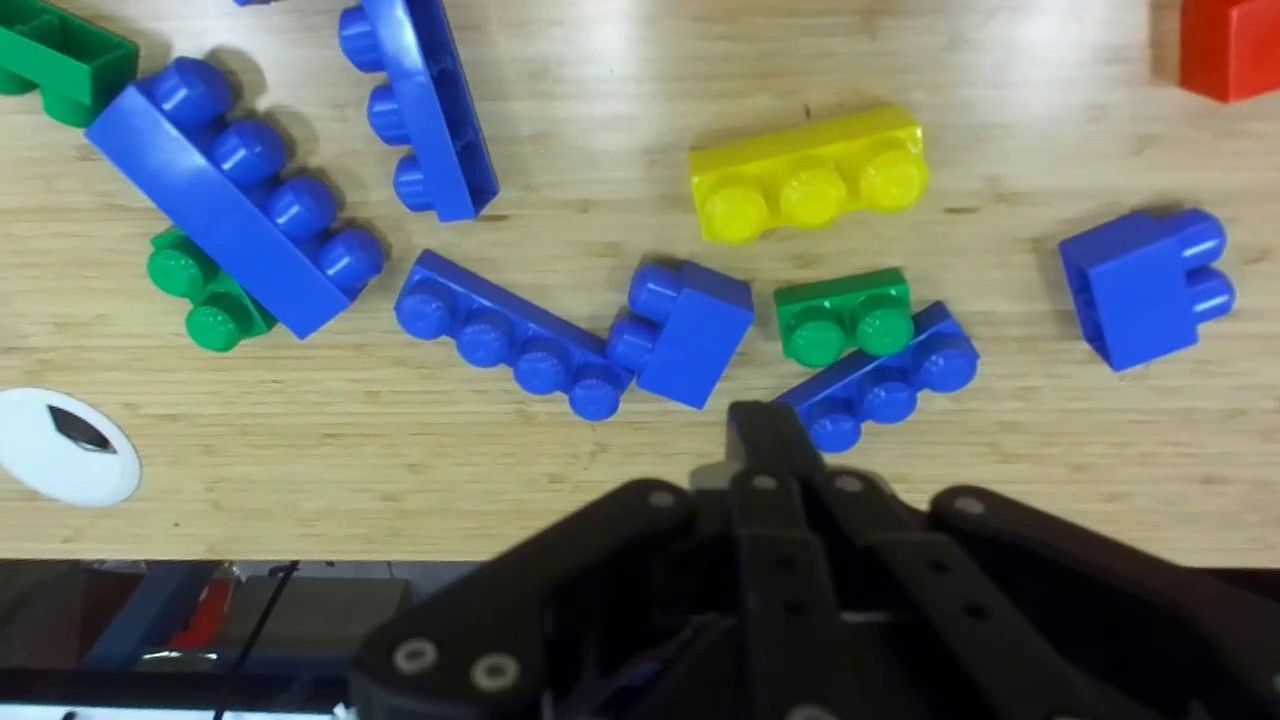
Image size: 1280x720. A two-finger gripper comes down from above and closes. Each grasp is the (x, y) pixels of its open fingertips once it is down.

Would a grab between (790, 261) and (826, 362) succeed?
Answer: Yes

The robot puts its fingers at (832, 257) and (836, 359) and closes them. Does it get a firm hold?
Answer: Yes

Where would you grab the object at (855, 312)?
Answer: [[764, 319], [917, 292]]

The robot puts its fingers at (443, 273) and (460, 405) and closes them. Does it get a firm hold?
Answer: No

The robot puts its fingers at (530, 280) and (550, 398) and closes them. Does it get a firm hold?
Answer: Yes

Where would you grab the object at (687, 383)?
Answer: [[563, 406], [571, 294]]

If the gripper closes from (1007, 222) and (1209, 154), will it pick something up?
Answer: No

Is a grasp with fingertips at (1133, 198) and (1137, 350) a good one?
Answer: Yes

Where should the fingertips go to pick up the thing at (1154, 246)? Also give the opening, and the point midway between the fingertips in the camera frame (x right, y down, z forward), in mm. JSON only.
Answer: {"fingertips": [[1040, 302], [1232, 242]], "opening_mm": 86, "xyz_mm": [238, -44, 355]}

